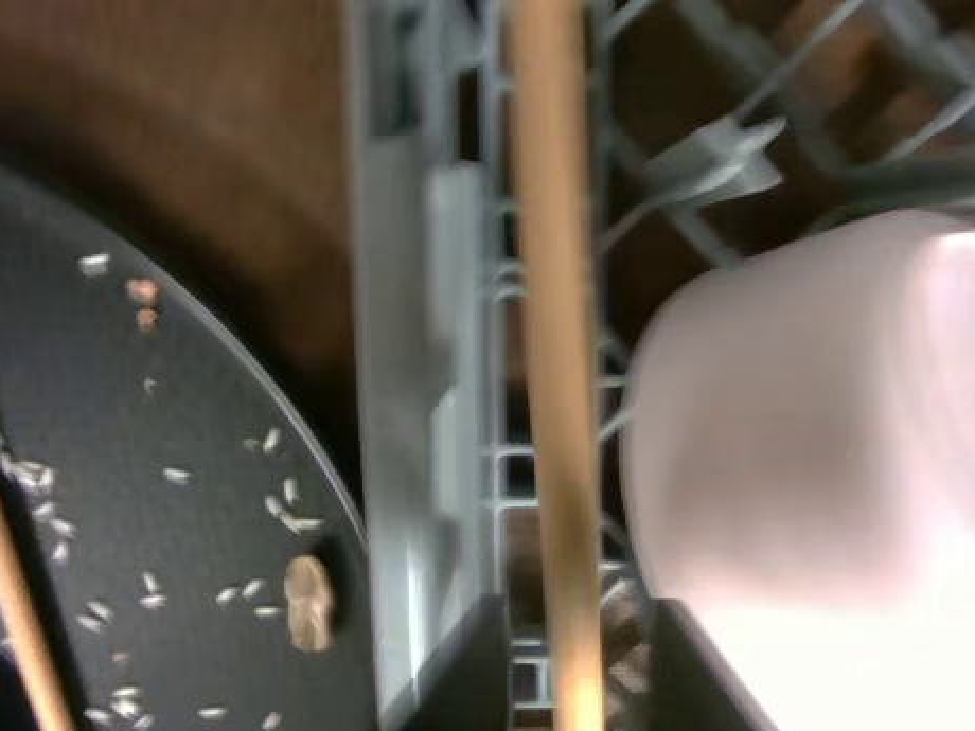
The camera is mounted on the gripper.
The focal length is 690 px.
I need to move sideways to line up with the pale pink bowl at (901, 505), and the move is 5 centimetres right.
